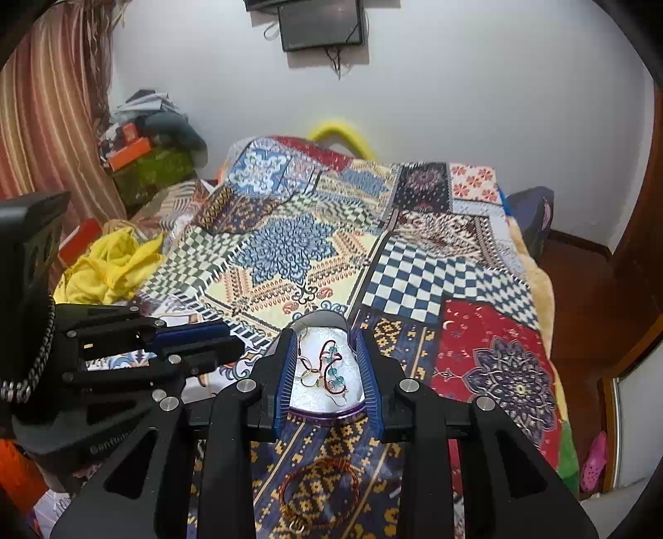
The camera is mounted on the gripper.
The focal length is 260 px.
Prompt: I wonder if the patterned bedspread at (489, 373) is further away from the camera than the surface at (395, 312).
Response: No.

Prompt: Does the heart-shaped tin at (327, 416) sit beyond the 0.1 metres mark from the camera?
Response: Yes.

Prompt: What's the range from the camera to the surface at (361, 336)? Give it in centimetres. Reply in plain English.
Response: Relative to the camera, the surface at (361, 336) sits at a depth of 11.2 centimetres.

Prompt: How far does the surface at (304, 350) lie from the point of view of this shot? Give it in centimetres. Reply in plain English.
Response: Measured from the camera, the surface at (304, 350) is 22.4 centimetres away.

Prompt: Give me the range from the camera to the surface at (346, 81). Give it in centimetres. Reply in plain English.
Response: In this image, the depth of the surface at (346, 81) is roughly 100.2 centimetres.

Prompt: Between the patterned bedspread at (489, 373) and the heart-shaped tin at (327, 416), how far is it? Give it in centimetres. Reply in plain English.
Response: Measured in 3D, the distance from the heart-shaped tin at (327, 416) to the patterned bedspread at (489, 373) is 15.0 centimetres.

